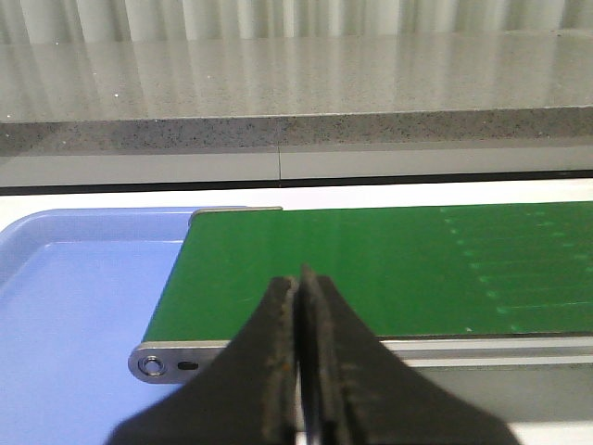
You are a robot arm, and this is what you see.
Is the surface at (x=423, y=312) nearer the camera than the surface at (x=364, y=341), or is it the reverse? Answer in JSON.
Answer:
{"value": "surface at (x=364, y=341)"}
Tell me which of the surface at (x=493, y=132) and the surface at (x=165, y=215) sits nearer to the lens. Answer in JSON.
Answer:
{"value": "surface at (x=165, y=215)"}
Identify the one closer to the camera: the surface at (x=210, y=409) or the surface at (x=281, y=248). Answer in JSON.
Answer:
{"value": "surface at (x=210, y=409)"}
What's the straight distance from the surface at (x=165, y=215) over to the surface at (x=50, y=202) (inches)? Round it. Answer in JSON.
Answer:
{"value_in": 8}
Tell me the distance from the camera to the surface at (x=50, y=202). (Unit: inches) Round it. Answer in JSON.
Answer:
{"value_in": 22}
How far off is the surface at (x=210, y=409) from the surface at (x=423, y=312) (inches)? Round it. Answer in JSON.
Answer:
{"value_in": 9}
